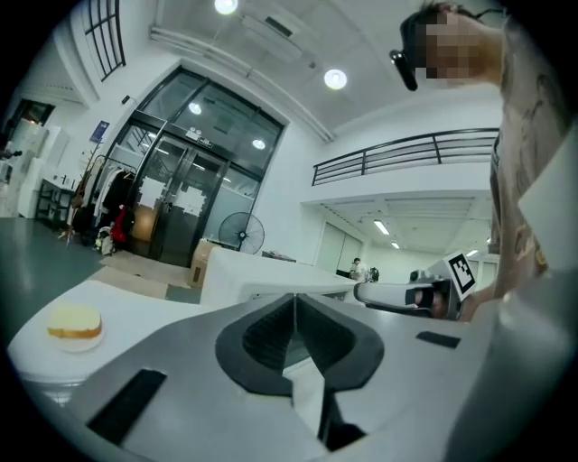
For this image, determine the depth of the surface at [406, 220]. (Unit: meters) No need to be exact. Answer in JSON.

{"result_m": 3.00}

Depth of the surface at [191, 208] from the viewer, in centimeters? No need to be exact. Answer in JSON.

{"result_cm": 233}

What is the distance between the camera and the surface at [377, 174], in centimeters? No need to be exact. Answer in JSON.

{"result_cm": 229}

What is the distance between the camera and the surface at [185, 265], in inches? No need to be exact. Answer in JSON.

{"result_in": 90}

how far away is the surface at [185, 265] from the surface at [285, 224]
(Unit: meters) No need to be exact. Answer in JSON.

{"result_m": 2.40}

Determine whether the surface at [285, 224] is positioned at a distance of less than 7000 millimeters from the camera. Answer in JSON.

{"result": true}

